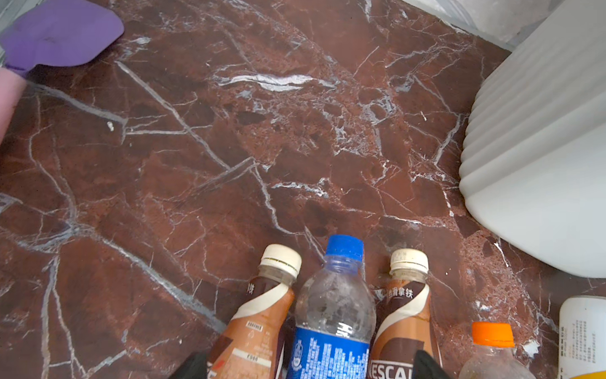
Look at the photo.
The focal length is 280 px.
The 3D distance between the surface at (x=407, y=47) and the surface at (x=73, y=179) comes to 38.2 centimetres.
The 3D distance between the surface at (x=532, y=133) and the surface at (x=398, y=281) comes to 15.3 centimetres.
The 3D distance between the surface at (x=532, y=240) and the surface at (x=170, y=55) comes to 39.3 centimetres.
